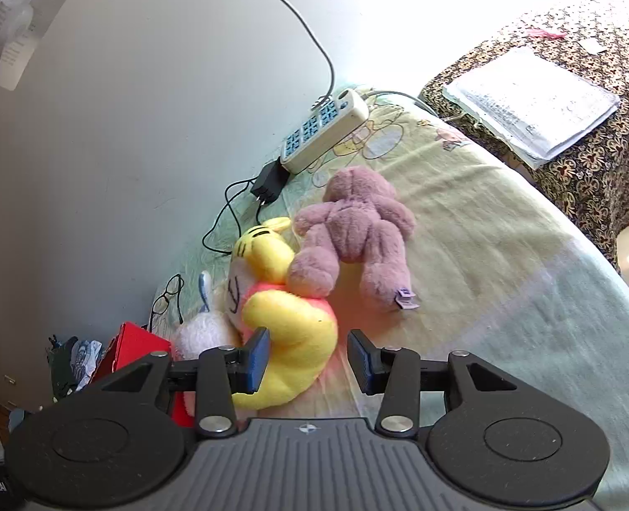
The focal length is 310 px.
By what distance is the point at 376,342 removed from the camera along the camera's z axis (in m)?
0.237

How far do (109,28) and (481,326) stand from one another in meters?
0.769

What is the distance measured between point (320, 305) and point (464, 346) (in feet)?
0.349

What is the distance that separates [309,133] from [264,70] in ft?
0.681

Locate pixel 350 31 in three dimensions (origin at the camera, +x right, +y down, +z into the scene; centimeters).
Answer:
(7.7, -46.6, 51.8)

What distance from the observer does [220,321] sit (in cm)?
29.7

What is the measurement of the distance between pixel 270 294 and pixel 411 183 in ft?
0.621

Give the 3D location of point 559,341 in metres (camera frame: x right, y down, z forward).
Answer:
(0.146, 0.050, 0.136)

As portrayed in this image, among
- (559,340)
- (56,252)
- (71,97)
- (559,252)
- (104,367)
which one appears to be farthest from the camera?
(56,252)

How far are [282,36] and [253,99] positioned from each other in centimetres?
14.9

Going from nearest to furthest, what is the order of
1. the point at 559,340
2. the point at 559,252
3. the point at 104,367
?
the point at 559,340, the point at 559,252, the point at 104,367

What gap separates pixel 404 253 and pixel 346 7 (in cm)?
56.0

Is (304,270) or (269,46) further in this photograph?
(269,46)

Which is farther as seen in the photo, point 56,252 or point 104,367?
point 56,252

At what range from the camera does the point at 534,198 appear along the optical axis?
194 mm

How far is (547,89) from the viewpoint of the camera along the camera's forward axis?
1.109 feet

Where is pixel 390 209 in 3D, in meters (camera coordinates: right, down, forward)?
(0.066, -0.040, 0.259)

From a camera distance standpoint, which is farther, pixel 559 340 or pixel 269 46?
pixel 269 46

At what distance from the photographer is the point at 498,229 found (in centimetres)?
20.5

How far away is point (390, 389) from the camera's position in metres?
0.071

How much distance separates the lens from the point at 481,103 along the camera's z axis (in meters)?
0.421

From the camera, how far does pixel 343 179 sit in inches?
11.21

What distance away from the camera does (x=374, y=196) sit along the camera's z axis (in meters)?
0.274
